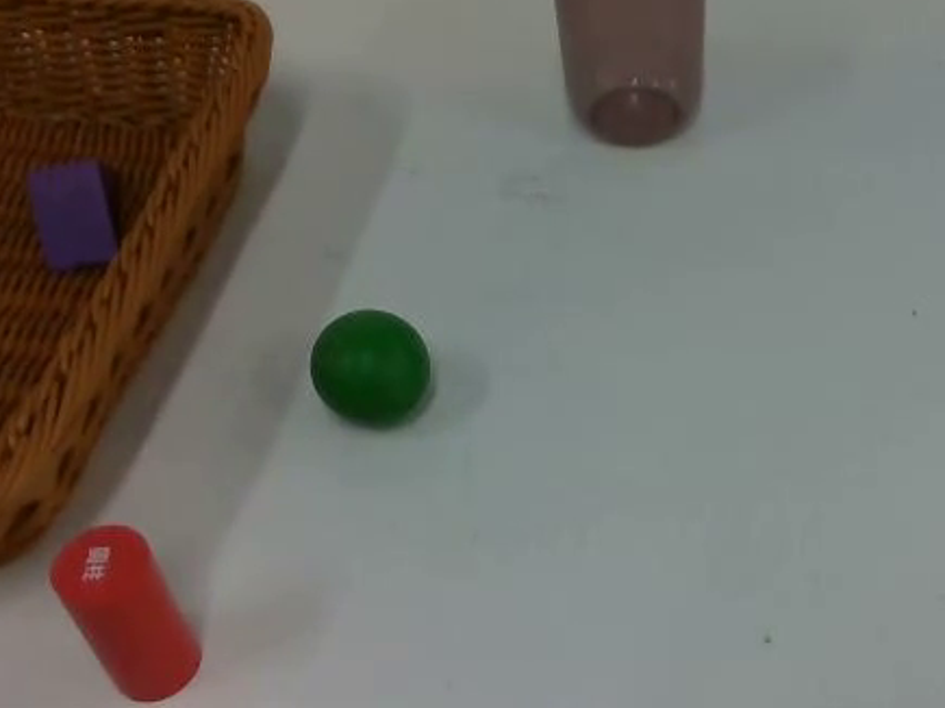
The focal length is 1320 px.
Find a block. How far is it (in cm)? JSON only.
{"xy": [70, 194], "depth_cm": 53.8}
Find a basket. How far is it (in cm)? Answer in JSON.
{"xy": [137, 79], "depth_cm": 61.2}
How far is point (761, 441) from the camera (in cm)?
50.6
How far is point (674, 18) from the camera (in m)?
0.571
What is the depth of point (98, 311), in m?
0.466
